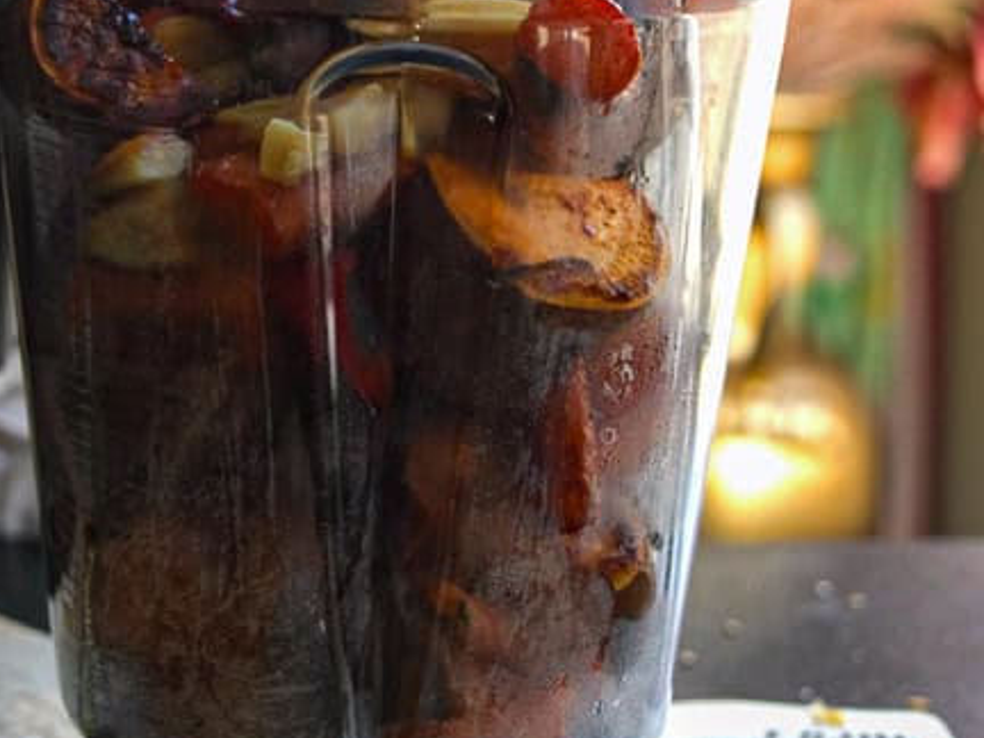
**Would you mind estimating how wide the orange sweet potato slice seen at (x=559, y=233) is?
A) 2.5 cm B) 0.7 cm C) 4.7 cm D) 1.3 cm**
A)

